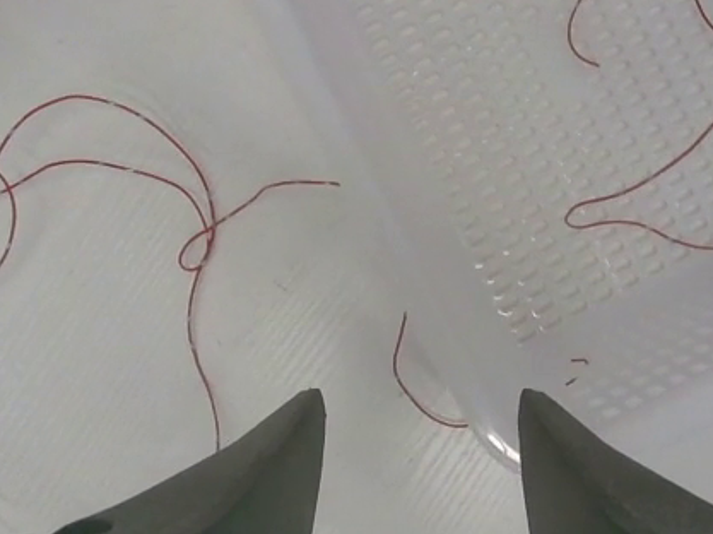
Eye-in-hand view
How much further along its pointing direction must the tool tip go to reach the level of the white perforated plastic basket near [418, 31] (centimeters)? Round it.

27 centimeters.

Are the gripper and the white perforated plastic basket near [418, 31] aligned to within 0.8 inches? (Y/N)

N

